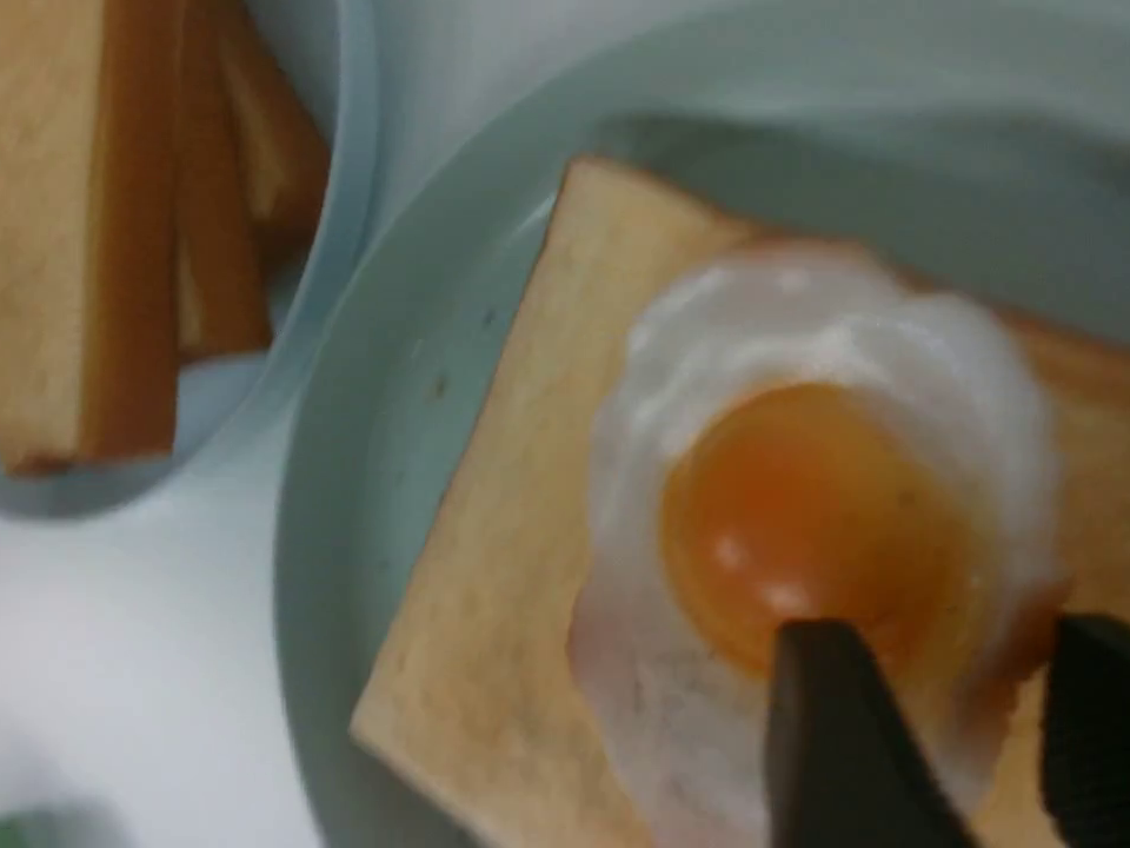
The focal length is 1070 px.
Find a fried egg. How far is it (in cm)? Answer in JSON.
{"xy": [822, 451], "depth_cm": 12.3}
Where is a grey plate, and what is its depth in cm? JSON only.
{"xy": [1047, 184], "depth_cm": 14.7}
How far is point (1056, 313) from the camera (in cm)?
14.6
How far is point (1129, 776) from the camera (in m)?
0.092
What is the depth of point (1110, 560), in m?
0.123
